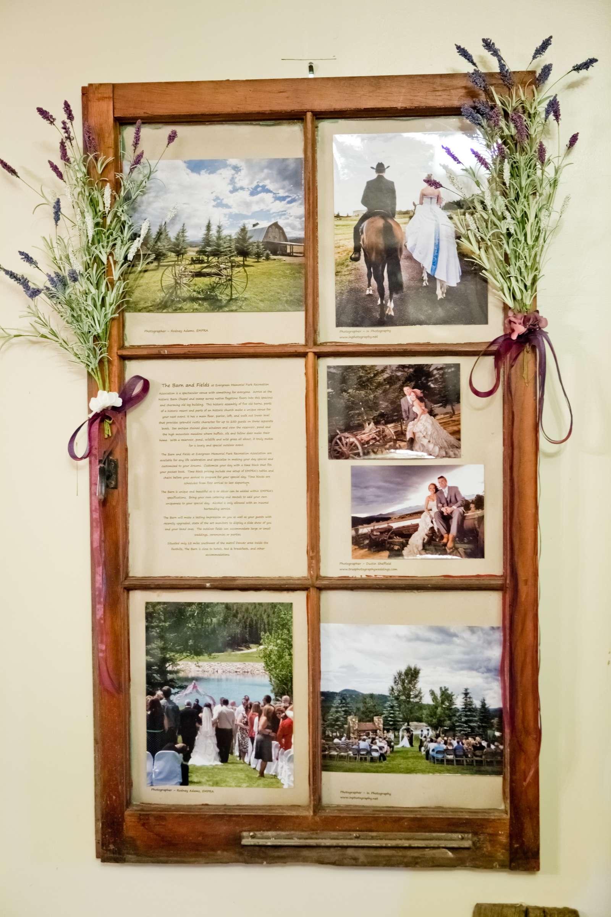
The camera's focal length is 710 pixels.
(1) I'm curious how wide the wooden window frame at (517, 580) is.
A. 1661mm
B. 971mm
C. 568mm
Solution: C. 568mm
(2) The lavender sprig bunch at (512, 176): how wide?
A. 145mm
B. 95mm
Solution: A. 145mm
(3) Range to the lavender sprig bunch at (512, 176)?
A. 436mm
B. 922mm
C. 206mm
Solution: B. 922mm
(4) For real, which is bigger: the maroon ribbon streamer at (92, 453) or the wooden window frame at (517, 580)?
A. the wooden window frame
B. the maroon ribbon streamer
Solution: A. the wooden window frame
(5) What does the lavender sprig bunch at (512, 176) measure lengthwise?
A. 1492mm
B. 716mm
C. 343mm
Solution: C. 343mm
